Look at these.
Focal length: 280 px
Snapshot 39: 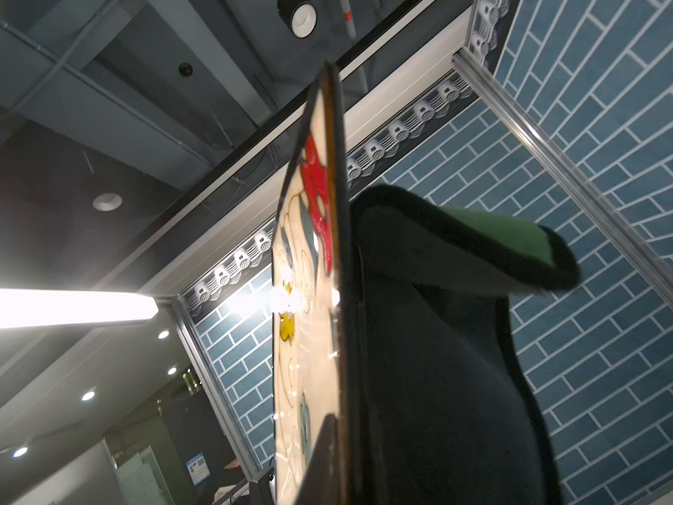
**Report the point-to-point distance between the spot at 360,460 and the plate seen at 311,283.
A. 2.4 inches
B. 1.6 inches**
A. 2.4 inches

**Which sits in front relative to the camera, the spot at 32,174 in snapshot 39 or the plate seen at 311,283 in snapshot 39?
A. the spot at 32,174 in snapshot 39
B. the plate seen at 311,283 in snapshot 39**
B. the plate seen at 311,283 in snapshot 39

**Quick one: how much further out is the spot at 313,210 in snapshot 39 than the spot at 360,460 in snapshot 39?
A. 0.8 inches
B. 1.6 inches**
B. 1.6 inches

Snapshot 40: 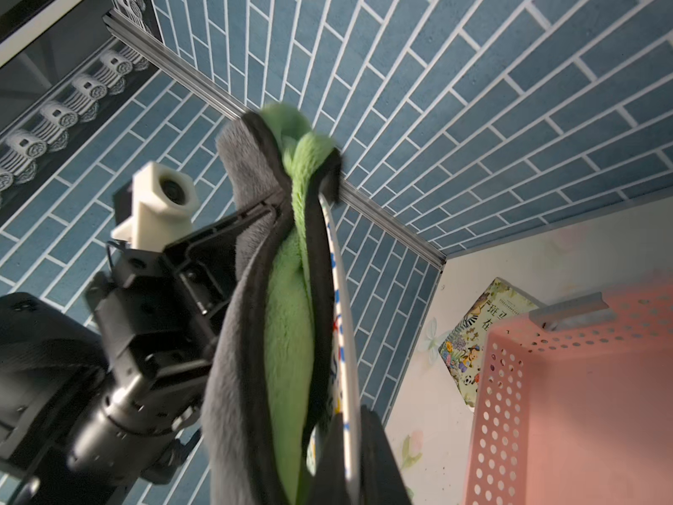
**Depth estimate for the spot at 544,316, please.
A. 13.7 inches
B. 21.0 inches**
A. 13.7 inches

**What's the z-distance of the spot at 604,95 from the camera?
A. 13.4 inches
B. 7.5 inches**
A. 13.4 inches

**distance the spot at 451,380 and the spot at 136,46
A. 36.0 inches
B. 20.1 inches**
A. 36.0 inches

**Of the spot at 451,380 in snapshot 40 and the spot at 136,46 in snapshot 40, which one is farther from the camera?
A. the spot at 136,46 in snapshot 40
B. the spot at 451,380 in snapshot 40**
A. the spot at 136,46 in snapshot 40

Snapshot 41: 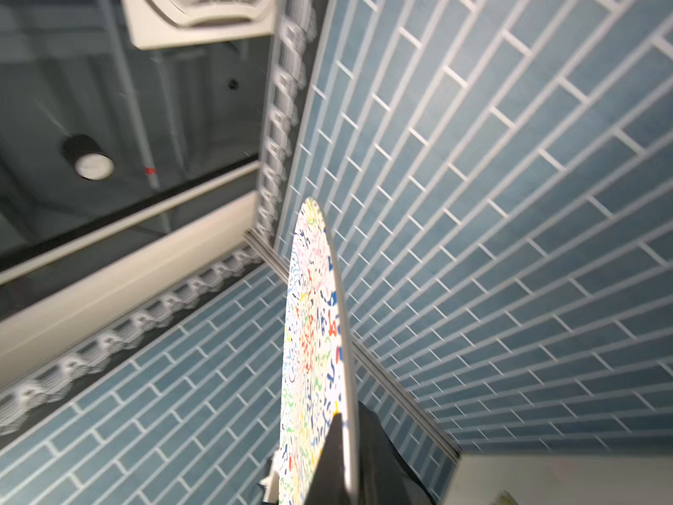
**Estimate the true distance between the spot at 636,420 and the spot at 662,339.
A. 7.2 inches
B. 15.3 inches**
A. 7.2 inches

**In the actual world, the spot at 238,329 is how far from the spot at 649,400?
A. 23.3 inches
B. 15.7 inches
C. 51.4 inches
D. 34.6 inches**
D. 34.6 inches

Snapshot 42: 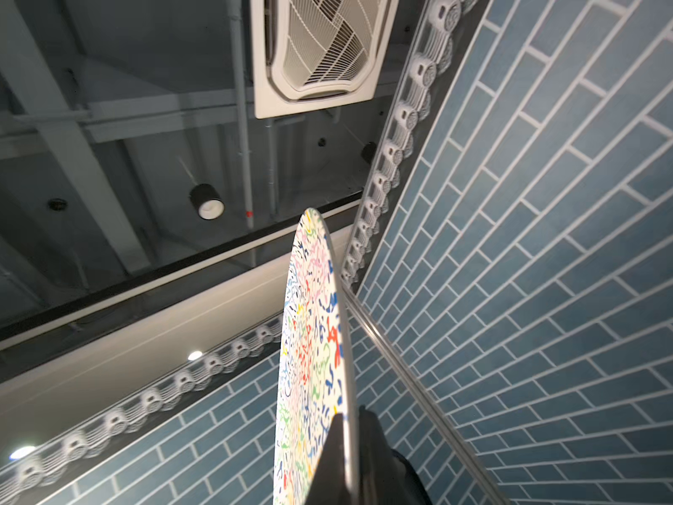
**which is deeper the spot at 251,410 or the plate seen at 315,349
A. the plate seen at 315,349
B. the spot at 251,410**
B. the spot at 251,410

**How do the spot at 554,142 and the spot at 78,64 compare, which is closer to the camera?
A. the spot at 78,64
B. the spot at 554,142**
B. the spot at 554,142

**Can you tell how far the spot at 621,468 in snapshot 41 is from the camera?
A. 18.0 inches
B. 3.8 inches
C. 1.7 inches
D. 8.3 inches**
A. 18.0 inches

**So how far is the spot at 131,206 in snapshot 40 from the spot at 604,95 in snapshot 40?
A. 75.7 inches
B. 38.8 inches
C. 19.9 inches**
C. 19.9 inches

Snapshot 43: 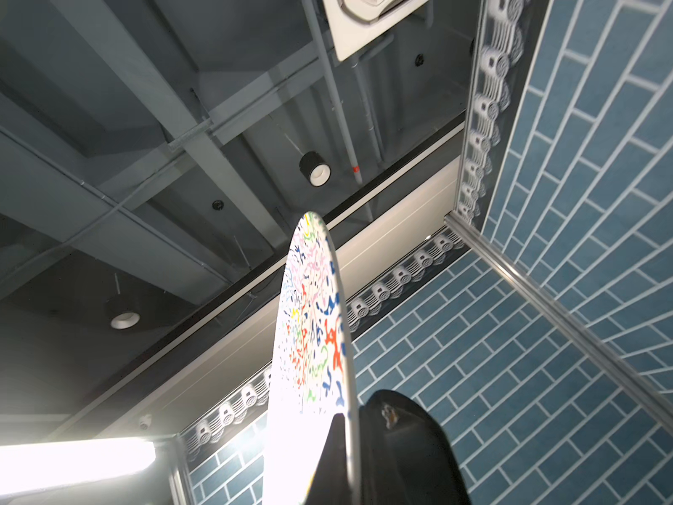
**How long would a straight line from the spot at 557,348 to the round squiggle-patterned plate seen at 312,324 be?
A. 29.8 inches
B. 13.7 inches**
A. 29.8 inches

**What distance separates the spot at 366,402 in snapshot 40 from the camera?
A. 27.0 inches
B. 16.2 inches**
A. 27.0 inches

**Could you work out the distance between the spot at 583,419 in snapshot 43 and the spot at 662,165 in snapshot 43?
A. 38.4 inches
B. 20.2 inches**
B. 20.2 inches

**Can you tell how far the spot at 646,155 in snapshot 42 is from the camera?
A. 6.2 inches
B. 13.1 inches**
B. 13.1 inches

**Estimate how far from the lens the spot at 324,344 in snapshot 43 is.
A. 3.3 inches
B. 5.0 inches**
B. 5.0 inches

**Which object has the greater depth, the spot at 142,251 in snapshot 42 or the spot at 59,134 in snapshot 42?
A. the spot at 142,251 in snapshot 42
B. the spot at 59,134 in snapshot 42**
A. the spot at 142,251 in snapshot 42

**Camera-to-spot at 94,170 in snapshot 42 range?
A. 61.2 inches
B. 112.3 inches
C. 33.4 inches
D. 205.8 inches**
A. 61.2 inches

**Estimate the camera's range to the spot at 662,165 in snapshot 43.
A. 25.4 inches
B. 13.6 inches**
B. 13.6 inches

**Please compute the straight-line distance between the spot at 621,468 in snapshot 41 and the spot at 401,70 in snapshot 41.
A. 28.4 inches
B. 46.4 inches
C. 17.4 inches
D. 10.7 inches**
A. 28.4 inches

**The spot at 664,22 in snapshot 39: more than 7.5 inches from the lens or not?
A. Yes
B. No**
A. Yes

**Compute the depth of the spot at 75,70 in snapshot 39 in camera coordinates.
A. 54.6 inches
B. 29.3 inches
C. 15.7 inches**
A. 54.6 inches

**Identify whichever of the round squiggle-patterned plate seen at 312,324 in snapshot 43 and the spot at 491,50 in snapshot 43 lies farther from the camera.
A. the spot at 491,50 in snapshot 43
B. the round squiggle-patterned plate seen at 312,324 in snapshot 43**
A. the spot at 491,50 in snapshot 43

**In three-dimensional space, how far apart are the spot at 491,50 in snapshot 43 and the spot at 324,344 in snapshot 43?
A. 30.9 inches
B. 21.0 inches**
B. 21.0 inches

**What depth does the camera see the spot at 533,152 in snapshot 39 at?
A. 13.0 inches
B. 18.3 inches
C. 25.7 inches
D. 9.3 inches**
C. 25.7 inches

